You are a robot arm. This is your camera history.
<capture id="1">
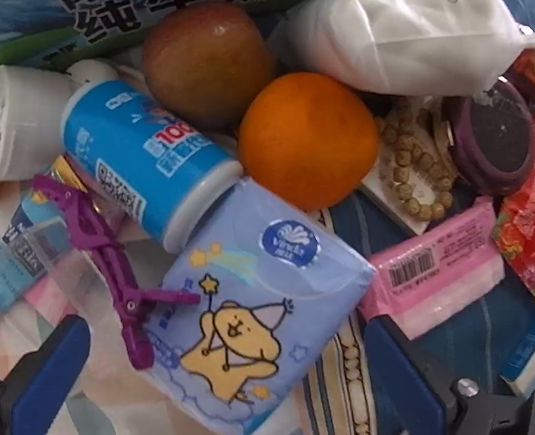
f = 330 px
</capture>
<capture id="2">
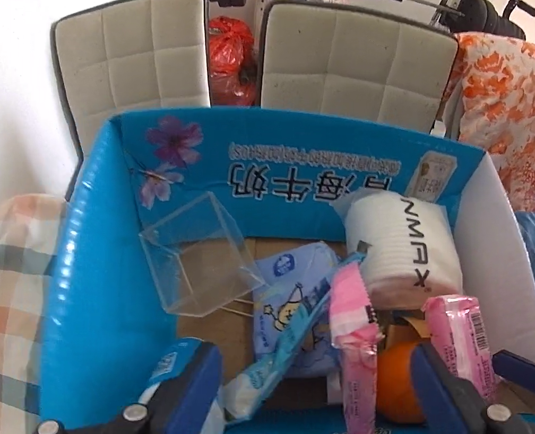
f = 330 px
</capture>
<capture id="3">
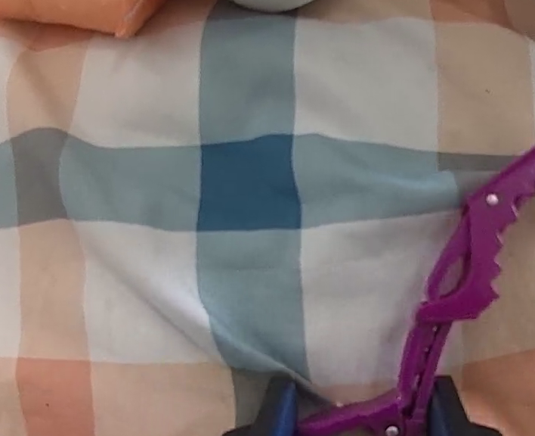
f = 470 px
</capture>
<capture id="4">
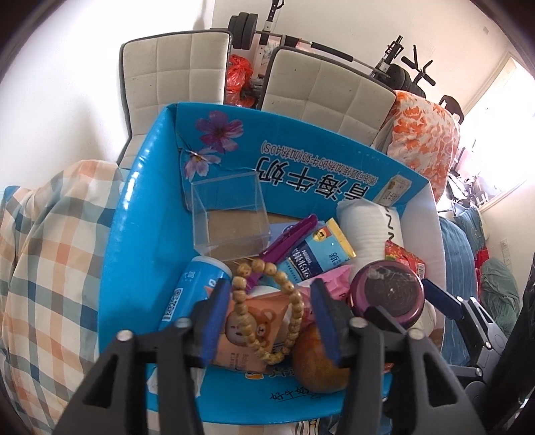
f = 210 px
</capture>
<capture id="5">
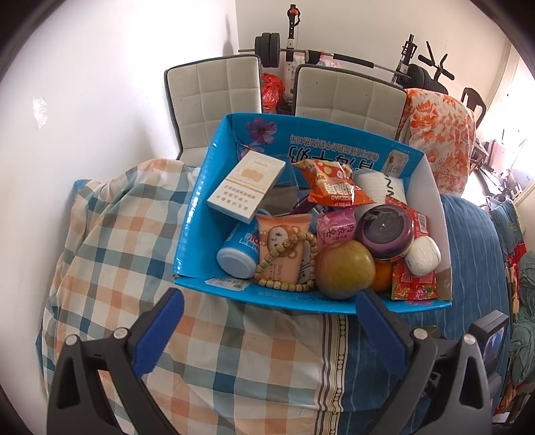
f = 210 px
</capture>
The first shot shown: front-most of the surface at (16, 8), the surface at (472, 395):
The surface at (472, 395)
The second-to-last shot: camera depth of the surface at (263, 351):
142 millimeters
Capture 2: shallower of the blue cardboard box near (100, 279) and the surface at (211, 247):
The blue cardboard box near (100, 279)
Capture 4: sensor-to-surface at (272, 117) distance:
179 millimeters
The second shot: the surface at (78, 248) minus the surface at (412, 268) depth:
-34 millimeters
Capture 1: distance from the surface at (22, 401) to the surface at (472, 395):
113 millimeters
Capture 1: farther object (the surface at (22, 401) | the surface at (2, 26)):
The surface at (2, 26)
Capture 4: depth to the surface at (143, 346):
62 millimeters
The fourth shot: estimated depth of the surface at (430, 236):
220 millimeters
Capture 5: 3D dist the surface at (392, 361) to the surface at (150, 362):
103 millimeters
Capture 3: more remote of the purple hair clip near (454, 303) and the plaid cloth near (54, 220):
The plaid cloth
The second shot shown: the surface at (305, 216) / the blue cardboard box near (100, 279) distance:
199 millimeters
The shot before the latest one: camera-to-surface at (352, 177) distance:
227 millimeters
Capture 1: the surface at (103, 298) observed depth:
160 millimeters
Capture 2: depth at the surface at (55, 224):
352 millimeters
